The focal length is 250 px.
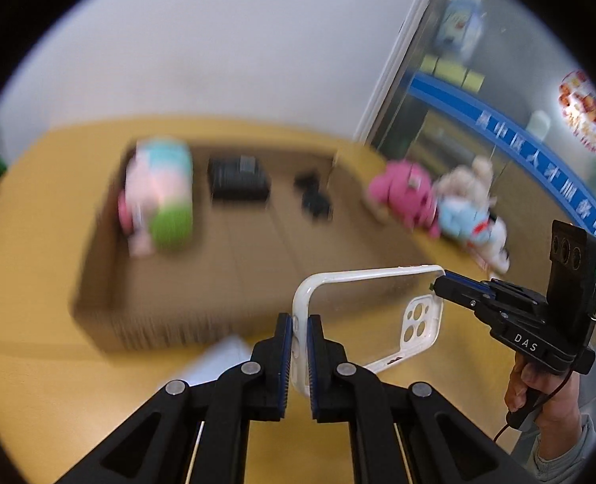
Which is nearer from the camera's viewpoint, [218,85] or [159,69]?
[159,69]

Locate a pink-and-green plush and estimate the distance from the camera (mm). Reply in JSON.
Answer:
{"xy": [158, 202], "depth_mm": 252}

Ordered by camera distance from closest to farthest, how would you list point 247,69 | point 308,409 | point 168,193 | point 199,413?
1. point 199,413
2. point 308,409
3. point 168,193
4. point 247,69

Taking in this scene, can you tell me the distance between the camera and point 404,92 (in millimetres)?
889

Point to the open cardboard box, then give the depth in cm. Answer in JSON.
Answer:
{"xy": [111, 281], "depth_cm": 22.7}

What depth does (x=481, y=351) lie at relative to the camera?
0.340 m

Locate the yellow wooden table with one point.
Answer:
(27, 377)

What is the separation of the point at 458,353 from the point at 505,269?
44.3 centimetres

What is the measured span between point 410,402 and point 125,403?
249mm

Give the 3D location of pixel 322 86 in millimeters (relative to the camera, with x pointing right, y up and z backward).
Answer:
(91, 603, -810)

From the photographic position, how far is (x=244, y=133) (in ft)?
2.286

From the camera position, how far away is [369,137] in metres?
1.050

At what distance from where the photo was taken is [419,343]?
0.187 meters

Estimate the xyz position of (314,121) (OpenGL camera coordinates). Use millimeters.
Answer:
(65, 497, -924)

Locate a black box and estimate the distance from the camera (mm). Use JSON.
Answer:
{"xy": [238, 179], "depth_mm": 397}

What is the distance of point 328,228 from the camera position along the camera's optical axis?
448 millimetres

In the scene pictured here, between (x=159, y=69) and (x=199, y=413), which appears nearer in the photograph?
(x=199, y=413)

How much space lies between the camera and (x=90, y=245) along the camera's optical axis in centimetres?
17.3

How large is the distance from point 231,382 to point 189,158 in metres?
0.362

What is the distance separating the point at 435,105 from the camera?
77.4cm

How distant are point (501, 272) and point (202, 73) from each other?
1.145 metres
